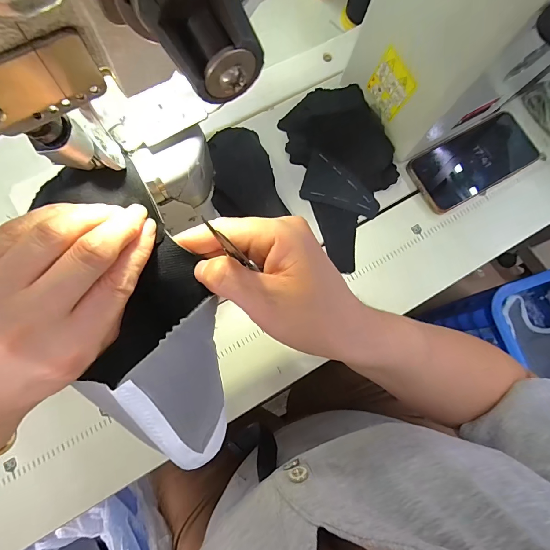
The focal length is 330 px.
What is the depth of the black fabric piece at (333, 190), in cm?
39.0
